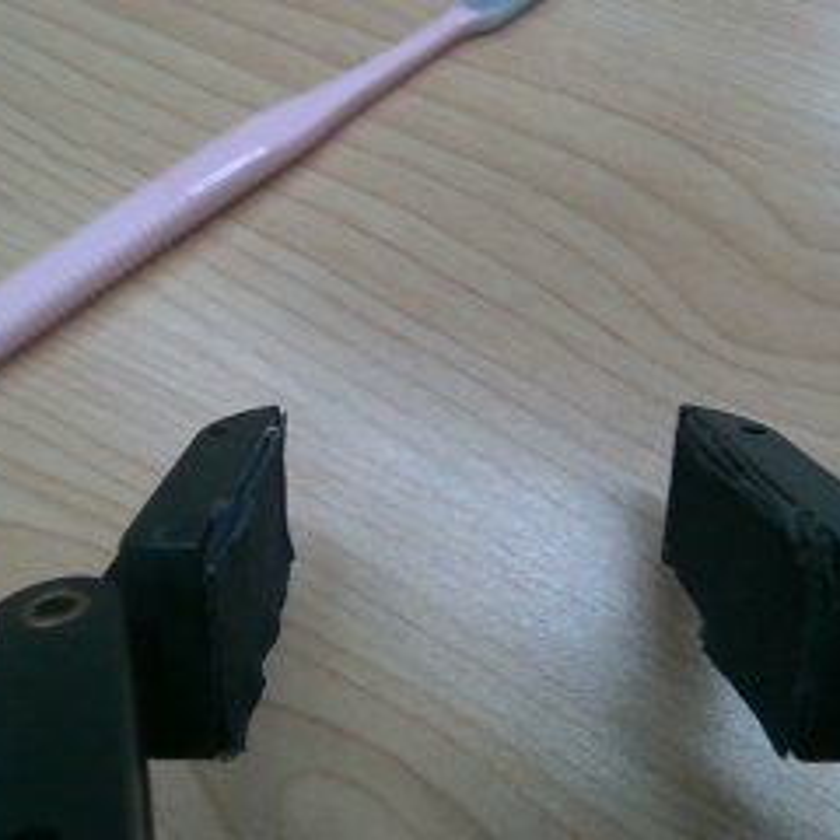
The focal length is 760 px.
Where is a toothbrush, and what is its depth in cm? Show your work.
Location: (106, 246)
Opposite edges: (122, 202), (157, 254)
Size in pixels = √((157 − 122)² + (254 − 202)²) = 63 px
Physical size ≈ 1.2 cm
Depth = focal length × physical size ÷ size in pixels = 760 × 1.2 ÷ 63 = 14.5 cm
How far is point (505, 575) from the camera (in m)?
0.115
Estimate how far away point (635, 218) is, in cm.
14.0
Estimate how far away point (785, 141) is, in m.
0.145
